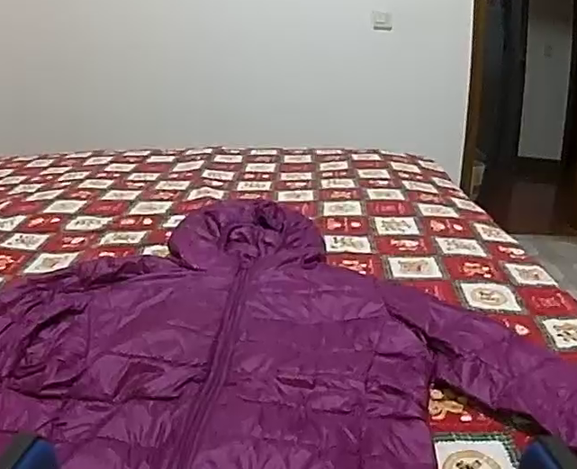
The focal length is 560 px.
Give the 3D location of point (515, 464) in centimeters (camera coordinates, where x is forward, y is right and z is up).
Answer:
(41.4, 19.6, -19.4)

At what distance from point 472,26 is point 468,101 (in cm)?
36.8

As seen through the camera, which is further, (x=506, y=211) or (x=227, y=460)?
(x=506, y=211)

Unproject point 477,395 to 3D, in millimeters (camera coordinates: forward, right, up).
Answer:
(495, 184, -153)

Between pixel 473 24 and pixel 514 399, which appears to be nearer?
pixel 514 399

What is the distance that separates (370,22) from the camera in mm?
2374

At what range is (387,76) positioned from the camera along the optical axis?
96.85 inches

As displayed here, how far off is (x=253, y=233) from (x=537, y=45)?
156.79 inches

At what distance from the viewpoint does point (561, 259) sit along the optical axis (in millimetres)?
2521

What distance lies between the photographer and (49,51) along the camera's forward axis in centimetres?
230.9

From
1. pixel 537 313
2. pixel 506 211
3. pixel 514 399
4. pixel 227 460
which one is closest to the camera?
pixel 227 460

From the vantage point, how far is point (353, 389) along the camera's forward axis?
501 mm

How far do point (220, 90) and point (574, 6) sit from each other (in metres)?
3.202

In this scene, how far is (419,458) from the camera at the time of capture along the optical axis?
42.1 cm

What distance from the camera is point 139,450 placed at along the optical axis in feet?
1.383

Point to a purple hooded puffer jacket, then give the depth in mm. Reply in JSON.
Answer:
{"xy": [229, 407], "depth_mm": 460}

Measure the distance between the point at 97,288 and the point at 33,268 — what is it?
0.191 m

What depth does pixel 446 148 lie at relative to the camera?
2.578m
